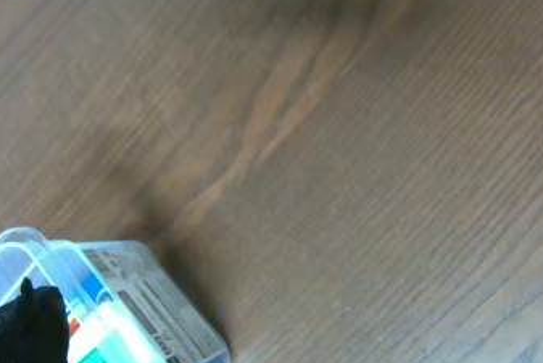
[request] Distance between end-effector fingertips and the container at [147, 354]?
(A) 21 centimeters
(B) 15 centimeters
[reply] A
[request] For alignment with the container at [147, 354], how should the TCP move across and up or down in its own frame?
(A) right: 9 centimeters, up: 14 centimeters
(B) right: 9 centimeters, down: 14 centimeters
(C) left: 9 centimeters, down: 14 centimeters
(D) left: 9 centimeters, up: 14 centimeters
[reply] C
